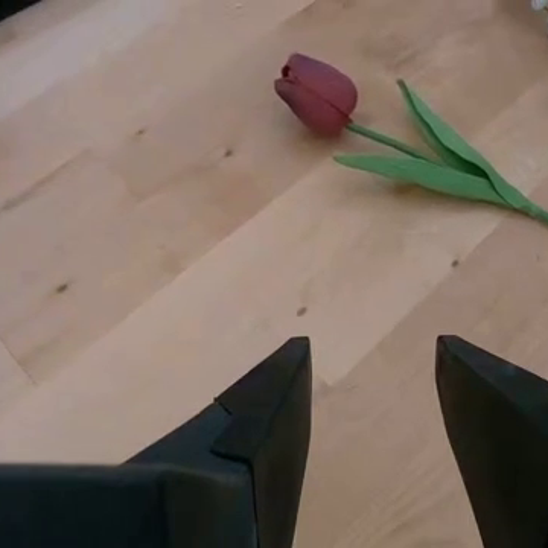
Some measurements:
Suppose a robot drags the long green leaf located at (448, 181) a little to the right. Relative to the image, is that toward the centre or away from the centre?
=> away from the centre
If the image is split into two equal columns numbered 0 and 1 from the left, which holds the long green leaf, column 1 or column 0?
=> column 1
